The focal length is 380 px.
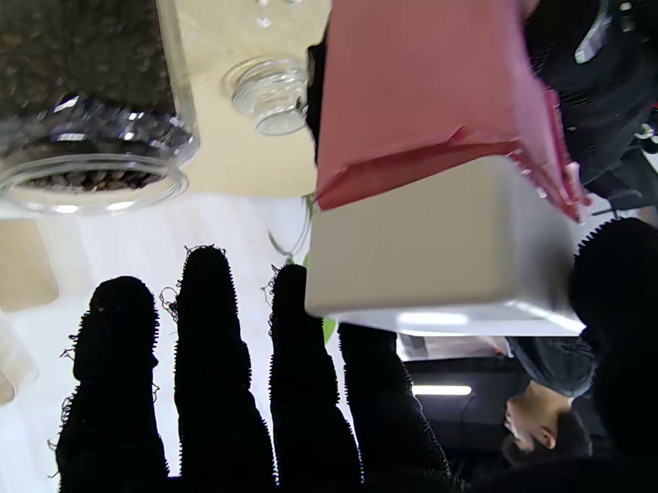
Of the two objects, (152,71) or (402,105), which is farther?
(152,71)

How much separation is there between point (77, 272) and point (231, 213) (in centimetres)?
36.0

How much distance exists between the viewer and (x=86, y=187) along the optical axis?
21.3 cm

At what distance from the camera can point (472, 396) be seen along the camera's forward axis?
3.966m

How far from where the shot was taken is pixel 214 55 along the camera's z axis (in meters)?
0.324

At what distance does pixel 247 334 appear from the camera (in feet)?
2.389

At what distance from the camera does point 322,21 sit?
1.035ft

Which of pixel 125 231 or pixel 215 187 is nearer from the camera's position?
pixel 125 231

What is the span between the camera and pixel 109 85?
0.533ft

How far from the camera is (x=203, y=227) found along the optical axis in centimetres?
72.0

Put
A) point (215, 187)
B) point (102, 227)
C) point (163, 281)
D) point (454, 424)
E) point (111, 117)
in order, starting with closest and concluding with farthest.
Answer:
point (111, 117), point (102, 227), point (163, 281), point (215, 187), point (454, 424)

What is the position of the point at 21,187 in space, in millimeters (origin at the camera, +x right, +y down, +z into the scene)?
(-158, -30, 183)

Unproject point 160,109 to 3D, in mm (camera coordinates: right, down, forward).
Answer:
(-83, -67, 179)

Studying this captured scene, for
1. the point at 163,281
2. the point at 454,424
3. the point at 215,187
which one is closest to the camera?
the point at 163,281

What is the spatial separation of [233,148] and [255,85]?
208 mm

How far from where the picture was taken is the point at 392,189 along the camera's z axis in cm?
7.9

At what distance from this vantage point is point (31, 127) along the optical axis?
0.507 feet

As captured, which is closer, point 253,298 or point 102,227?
point 102,227

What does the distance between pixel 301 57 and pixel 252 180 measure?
397 millimetres

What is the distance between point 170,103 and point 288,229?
80.1cm

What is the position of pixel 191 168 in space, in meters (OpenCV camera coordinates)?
(-0.220, -0.124, 0.588)

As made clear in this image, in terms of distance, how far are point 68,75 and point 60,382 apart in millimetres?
416

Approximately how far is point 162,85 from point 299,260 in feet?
2.708
